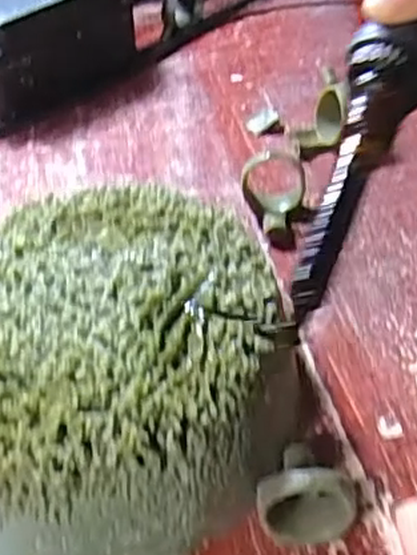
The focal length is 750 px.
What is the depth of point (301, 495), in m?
0.178
